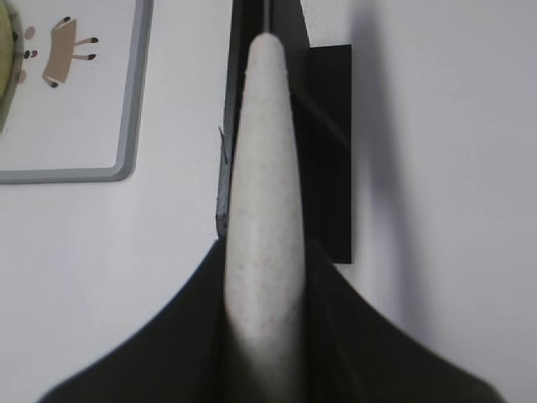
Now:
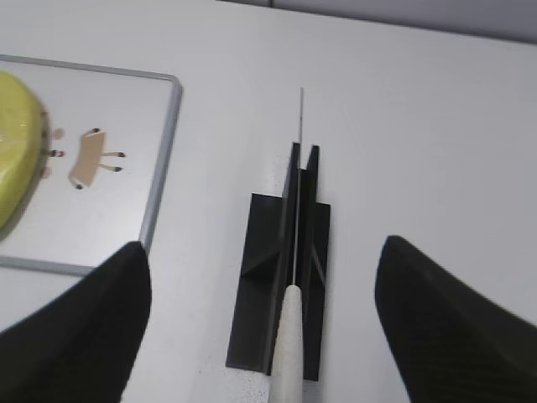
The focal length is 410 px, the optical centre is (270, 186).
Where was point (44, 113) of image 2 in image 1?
[14, 15]
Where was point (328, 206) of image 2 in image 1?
[348, 46]
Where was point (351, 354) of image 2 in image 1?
[395, 231]
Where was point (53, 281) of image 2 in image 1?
[45, 191]
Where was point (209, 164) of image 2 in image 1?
[194, 30]
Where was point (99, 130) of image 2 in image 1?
[69, 18]
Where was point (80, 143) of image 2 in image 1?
[52, 38]
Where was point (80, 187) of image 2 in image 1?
[56, 85]
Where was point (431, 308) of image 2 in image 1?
on the gripper
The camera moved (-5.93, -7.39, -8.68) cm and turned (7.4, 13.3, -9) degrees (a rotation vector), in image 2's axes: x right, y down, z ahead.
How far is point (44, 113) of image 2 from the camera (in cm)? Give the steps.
In image 1: (14, 15)
Lens distortion: small
Corrected for the turn = (14, 15) rotated by (-7.4, -13.3, 9) degrees = (-90, -1)
Parallax in x = -90 − 44 = -134 px
Pixels from centre = -90 − 270 = -360 px
Depth = (focal length × move right − pixels from centre × move ahead) / parallax = (410 × (-5.93) − (-360) × (-8.68)) / (-134) = (-2431.3 − 3124.8) / (-134) = -5556.1 / (-134) = 41.5 cm
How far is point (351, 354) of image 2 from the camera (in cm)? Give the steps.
In image 1: (395, 231)
Lens distortion: small
Corrected for the turn = (395, 231) rotated by (-7.4, -13.3, 9) degrees = (286, 294)
Parallax in x = 286 − 351 = -65 px
Pixels from centre = 286 − 270 = 16 px
Depth = (focal length × move right − pixels from centre × move ahead) / parallax = (410 × (-5.93) − 16 × (-8.68)) / (-65) = (-2431.3 − (-138.88)) / (-65) = -2292.42 / (-65) = 35.3 cm
